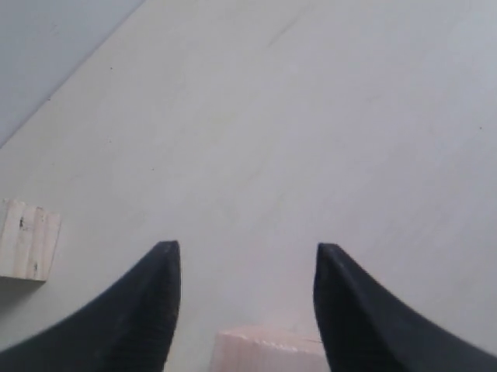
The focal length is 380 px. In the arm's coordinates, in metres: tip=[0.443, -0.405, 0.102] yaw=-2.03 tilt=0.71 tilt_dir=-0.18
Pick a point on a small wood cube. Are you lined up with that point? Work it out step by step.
Small wood cube: pixel (29, 228)
Where the gripper would land, going straight down: (296, 283)
Error right in the image: about -0.180 m
Error up in the image: about 0.037 m
Image right, in the arm's axes = (cos(yaw), sin(yaw)) = (cos(-2.03), sin(-2.03)) = (-0.443, -0.896)
Image up, in the arm's axes = (-sin(yaw), cos(yaw)) = (0.896, -0.443)
Move = error right * image right + error up * image up = -0.180 * (-0.443, -0.896) + 0.037 * (0.896, -0.443) = (0.113, 0.145) m
Target = tip + move = (0.443, -0.405) + (0.113, 0.145) = (0.556, -0.260) m
Distance to move = sqrt(0.113^2 + 0.145^2) = 0.184 m
Lined up (within 0.02 m)? 0.184 >= 0.02, so no
